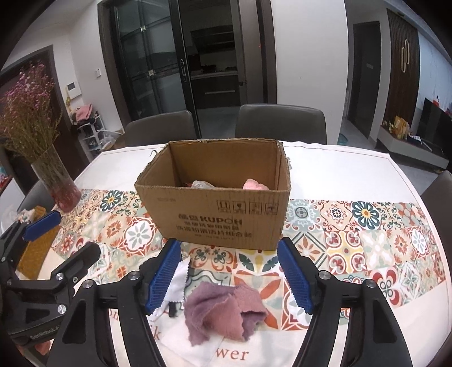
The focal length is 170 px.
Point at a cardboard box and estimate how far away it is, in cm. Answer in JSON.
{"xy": [228, 216], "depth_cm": 24.9}
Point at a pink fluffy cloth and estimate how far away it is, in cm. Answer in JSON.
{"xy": [250, 184], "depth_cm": 34.9}
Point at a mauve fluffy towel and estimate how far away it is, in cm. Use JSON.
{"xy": [231, 311], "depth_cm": 20.9}
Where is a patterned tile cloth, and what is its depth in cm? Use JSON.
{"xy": [356, 253], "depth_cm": 27.0}
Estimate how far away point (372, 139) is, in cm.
192.4
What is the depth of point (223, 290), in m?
0.24
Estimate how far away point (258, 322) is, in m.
0.22
